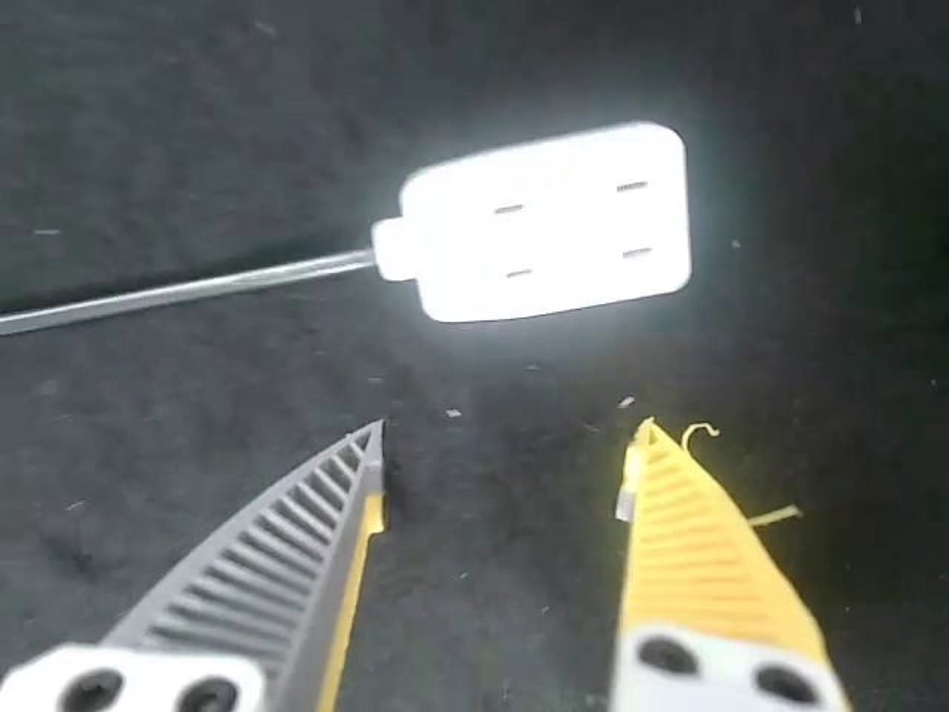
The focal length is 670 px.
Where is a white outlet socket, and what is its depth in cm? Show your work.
Position in the image: (541, 223)
Edge pixels: (373, 257), (687, 201)
Apparent size = √((687 − 373)² + (257 − 201)²) = 319 px
Real size ≈ 6.0 cm
Depth = focal length × real size ÷ apparent size = 670 × 6.0 ÷ 319 = 12.6 cm
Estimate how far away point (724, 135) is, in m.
0.14
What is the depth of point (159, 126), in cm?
13.8
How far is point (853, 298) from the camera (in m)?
0.15
